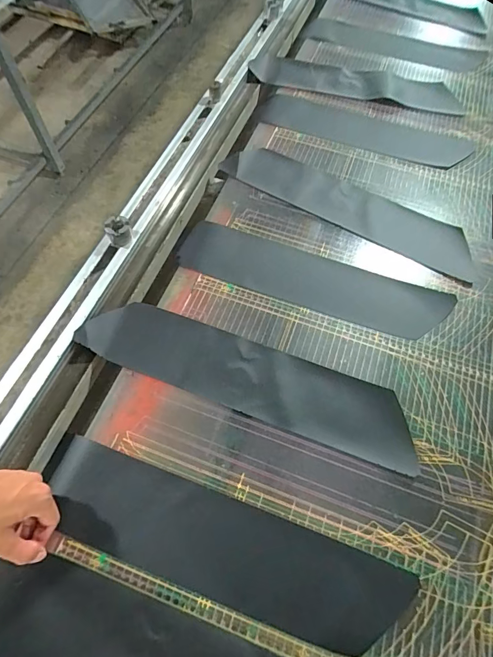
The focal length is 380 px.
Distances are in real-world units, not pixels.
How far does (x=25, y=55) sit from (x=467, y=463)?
2.385 metres

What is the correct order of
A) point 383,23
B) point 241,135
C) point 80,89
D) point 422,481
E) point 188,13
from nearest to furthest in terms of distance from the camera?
1. point 422,481
2. point 241,135
3. point 383,23
4. point 188,13
5. point 80,89

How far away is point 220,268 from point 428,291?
1.071 ft

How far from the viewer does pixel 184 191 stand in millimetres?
671

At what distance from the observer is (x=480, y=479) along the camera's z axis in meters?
0.478

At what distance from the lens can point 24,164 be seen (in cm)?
158.0

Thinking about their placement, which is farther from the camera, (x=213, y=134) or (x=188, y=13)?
(x=188, y=13)

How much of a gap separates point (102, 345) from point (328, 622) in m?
0.428

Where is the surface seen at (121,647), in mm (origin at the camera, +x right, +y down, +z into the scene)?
(-130, 331, 398)

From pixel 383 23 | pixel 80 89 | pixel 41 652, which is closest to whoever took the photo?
pixel 41 652

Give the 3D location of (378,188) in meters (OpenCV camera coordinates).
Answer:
(0.230, -0.244, 0.667)

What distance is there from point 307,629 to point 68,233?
1.527 m

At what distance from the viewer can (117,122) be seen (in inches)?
65.61

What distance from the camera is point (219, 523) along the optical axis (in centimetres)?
45.6

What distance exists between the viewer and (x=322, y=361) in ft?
1.782

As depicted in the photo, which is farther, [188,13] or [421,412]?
[188,13]

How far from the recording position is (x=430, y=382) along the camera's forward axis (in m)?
0.534

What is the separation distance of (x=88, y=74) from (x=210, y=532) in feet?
6.848

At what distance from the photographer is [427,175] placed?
690 millimetres

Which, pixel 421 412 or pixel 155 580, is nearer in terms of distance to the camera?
pixel 155 580

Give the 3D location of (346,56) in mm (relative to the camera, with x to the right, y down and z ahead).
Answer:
(208, -569, 800)

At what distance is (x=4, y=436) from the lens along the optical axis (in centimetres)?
47.7

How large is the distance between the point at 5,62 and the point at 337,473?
160.2cm
